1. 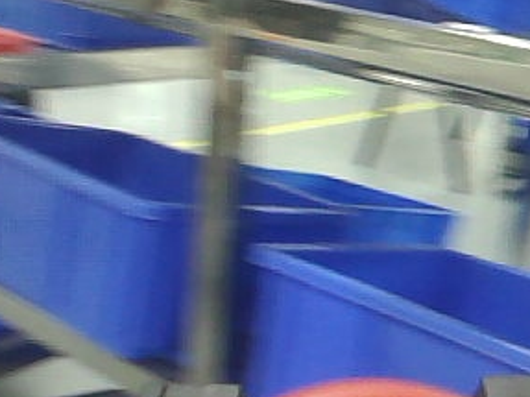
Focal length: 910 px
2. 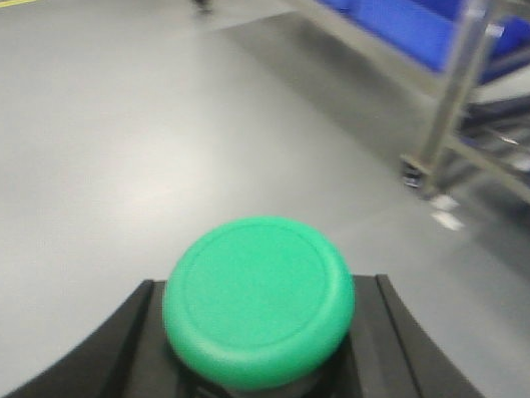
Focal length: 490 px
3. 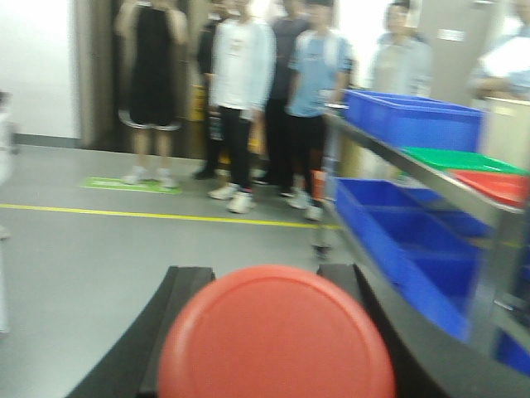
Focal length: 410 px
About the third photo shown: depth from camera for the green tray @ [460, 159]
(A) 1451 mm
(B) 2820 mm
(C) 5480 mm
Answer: A
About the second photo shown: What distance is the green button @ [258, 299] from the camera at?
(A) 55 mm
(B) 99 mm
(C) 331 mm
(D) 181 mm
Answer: B
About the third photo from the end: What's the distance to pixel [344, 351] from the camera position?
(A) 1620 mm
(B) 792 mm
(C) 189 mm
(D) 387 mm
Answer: B
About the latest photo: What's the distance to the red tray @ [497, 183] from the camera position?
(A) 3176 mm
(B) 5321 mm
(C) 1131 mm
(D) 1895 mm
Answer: C
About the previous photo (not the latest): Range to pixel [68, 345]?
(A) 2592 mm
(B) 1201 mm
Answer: B
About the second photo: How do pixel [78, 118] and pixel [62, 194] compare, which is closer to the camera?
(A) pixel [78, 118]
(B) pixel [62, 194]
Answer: B
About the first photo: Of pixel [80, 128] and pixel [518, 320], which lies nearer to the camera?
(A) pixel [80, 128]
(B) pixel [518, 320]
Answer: B
